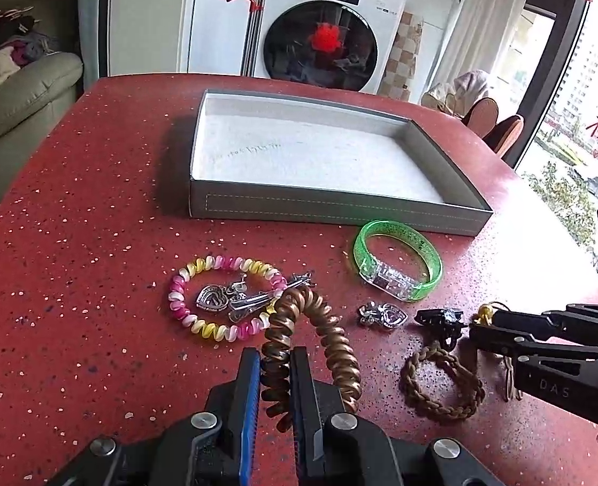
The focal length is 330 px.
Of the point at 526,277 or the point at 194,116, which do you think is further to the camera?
the point at 194,116

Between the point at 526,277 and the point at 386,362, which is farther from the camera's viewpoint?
the point at 526,277

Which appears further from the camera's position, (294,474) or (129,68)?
(129,68)

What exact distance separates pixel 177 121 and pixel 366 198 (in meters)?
0.25

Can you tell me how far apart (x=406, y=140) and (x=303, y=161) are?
0.20 m

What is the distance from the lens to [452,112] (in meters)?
1.09

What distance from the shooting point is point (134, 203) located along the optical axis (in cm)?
24.5

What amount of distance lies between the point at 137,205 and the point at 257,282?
0.398 ft

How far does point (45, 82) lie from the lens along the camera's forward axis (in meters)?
0.63

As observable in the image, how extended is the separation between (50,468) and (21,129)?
3.163ft

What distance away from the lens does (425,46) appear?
4.524 feet

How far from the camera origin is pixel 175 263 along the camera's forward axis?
0.690 ft

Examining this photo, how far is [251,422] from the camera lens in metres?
0.07

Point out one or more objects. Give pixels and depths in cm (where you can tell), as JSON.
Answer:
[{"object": "green bangle", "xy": [395, 259]}, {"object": "pink-yellow spiral bracelet", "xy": [218, 300]}, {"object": "silver charm", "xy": [382, 316], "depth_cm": 20.9}, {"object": "braided tan band", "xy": [441, 382]}, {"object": "brown spiral hair tie", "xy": [326, 328]}, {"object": "table", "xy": [58, 334], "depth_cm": 15.2}]

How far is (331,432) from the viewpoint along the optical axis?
0.07m

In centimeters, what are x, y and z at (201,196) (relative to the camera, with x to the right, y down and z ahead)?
(-6.9, -3.5, 23.0)

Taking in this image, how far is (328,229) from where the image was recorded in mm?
269

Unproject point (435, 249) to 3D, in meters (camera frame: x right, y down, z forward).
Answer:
(0.126, 0.004, 0.286)
